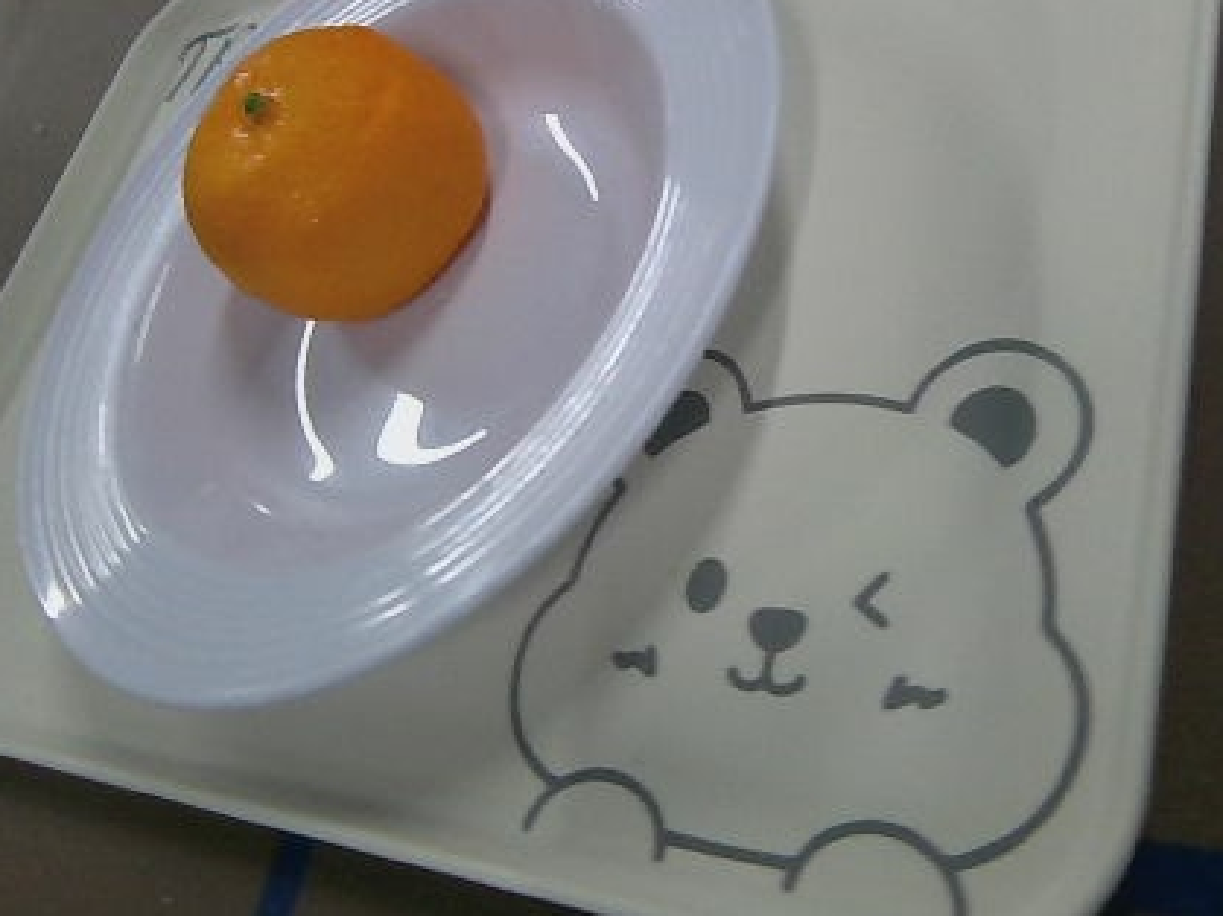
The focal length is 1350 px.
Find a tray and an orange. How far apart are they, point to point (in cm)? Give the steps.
Tray: at (1023, 94), depth ≈ 28.1 cm
Orange: at (334, 167), depth ≈ 31.3 cm
Difference across the image ≈ 15.2 cm
Depth difference = 31.3 - 28.1 = 3.2 cm
Distance = sqrt(difference across the image^2 + depth difference^2) = sqrt(15.2^2 + 3.2^2) = 15.5 cm
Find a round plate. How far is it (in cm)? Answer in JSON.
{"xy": [672, 123], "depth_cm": 30.1}
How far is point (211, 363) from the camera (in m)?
0.38
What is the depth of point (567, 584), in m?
0.28
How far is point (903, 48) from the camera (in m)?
0.30
